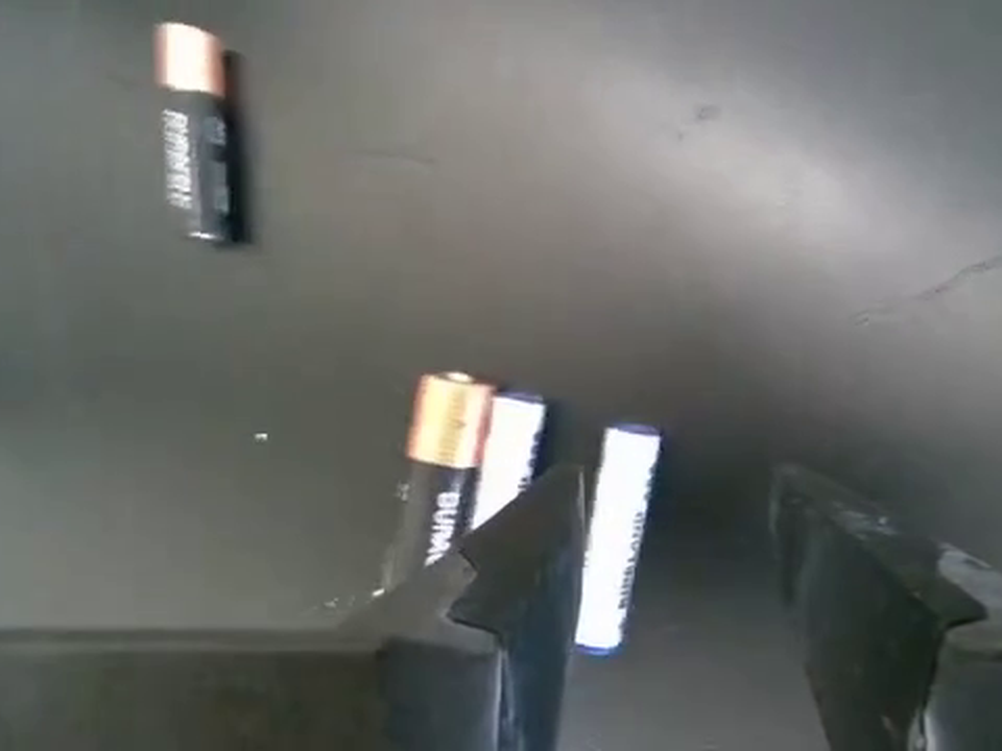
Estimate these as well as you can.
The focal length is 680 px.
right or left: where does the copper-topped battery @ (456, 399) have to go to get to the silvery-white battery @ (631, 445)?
right
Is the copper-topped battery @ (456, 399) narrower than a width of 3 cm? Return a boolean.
true
